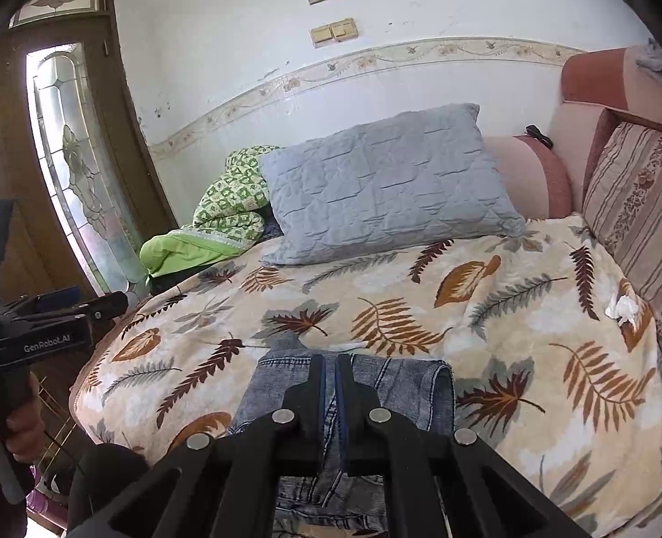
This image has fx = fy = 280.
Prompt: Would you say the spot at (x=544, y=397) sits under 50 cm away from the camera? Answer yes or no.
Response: yes

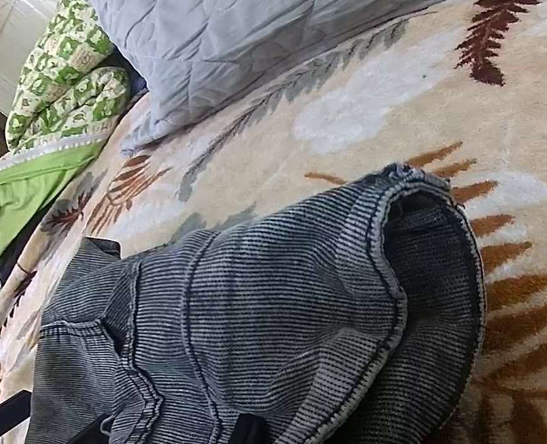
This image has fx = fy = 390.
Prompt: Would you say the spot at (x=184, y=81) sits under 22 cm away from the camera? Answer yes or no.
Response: no

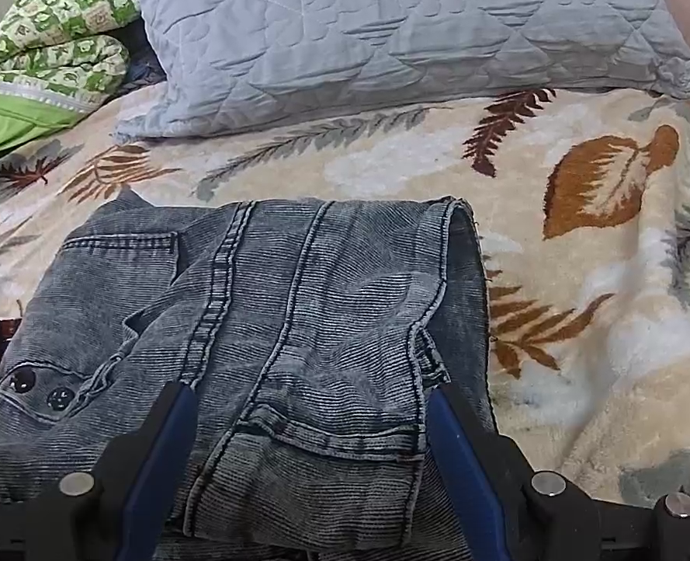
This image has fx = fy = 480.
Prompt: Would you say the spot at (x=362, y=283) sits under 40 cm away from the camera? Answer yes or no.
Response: yes

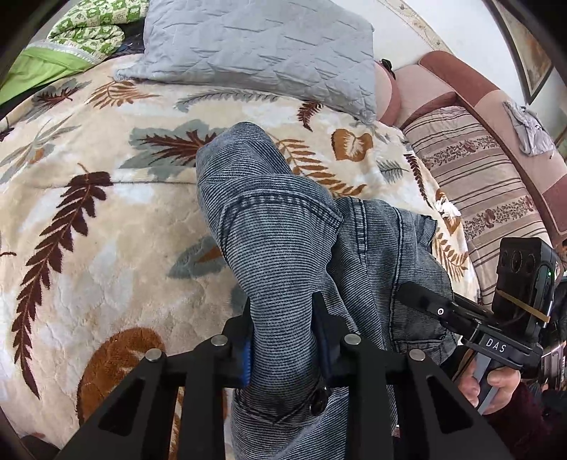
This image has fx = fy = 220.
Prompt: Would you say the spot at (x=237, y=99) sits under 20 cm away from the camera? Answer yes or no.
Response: no

